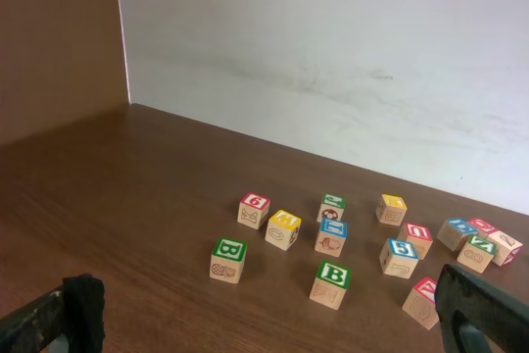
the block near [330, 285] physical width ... 1.2 in
